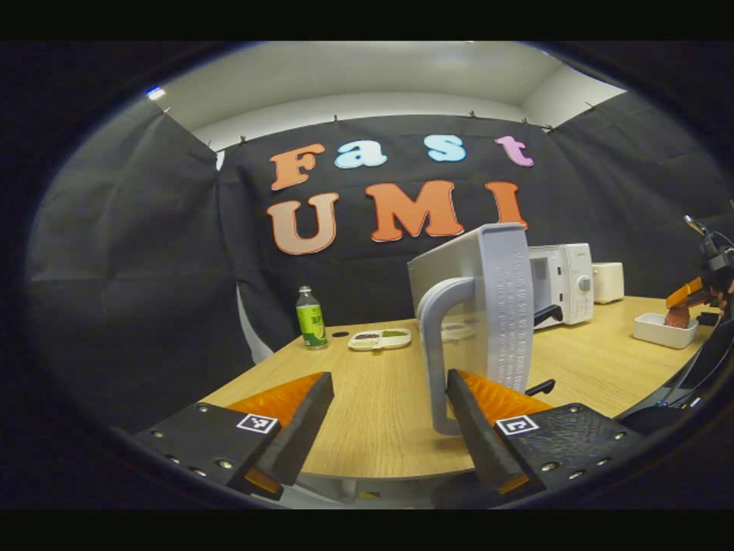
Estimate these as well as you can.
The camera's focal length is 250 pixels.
Seen from the camera, the flat dish near [380, 339] lies further off than the door handle near [437, 344] by about 49.2 cm.
Seen from the camera, the green bottle near [310, 318] lies further off than the microwave near [562, 283] by about 16.8 cm.
Seen from the camera, point [471, 135] lies further off than the wooden table near [367, 405] by about 57.1 cm.
